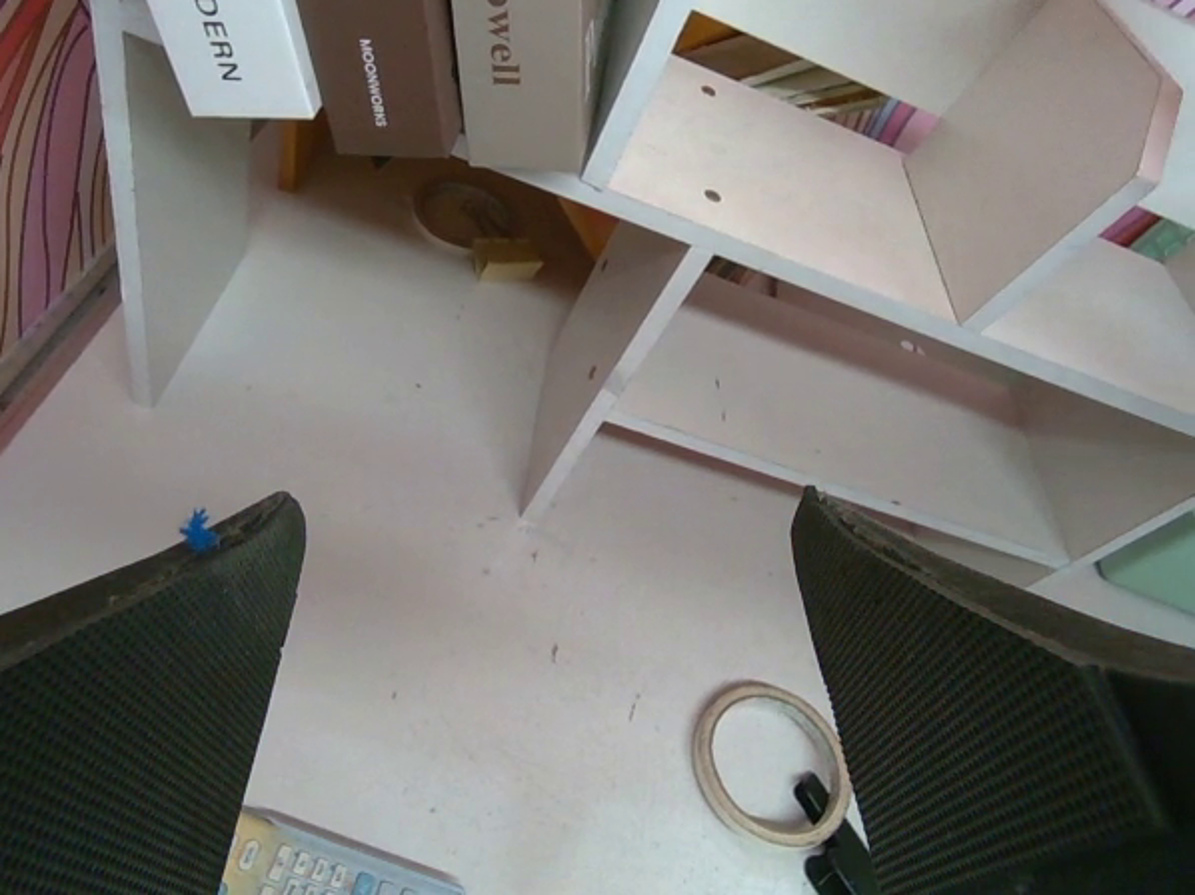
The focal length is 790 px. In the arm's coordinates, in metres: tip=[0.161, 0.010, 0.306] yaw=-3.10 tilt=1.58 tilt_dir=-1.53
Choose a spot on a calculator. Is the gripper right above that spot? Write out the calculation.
Calculator: pixel (282, 856)
Where the gripper would land: (340, 837)
Error right in the image: about -0.024 m
Error up in the image: about -0.010 m
Image right, in the arm's axes = (cos(yaw), sin(yaw)) = (cos(-3.10), sin(-3.10)) = (-0.999, -0.042)
Image up, in the arm's axes = (-sin(yaw), cos(yaw)) = (0.042, -0.999)
Move = error right * image right + error up * image up = -0.024 * (-0.999, -0.042) + (-0.010) * (0.042, -0.999) = (0.024, 0.011) m
Target = tip + move = (0.161, 0.010) + (0.024, 0.011) = (0.185, 0.021) m
Length of the move = sqrt(0.024^2 + 0.011^2) = 0.026 m
Lined up (within 0.02 m)? 0.026 >= 0.02, so no
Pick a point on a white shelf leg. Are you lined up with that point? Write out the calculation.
White shelf leg: pixel (638, 286)
Where the gripper would land: (340, 837)
Error right in the image: about 0.089 m
Error up in the image: about 0.230 m
Image right, in the arm's axes = (cos(yaw), sin(yaw)) = (cos(-3.10), sin(-3.10)) = (-0.999, -0.042)
Image up, in the arm's axes = (-sin(yaw), cos(yaw)) = (0.042, -0.999)
Move = error right * image right + error up * image up = 0.089 * (-0.999, -0.042) + 0.230 * (0.042, -0.999) = (-0.079, -0.234) m
Target = tip + move = (0.161, 0.010) + (-0.079, -0.234) = (0.082, -0.224) m
Length of the move = sqrt((-0.079)^2 + (-0.234)^2) = 0.247 m
Lined up (within 0.02 m)? 0.247 >= 0.02, so no
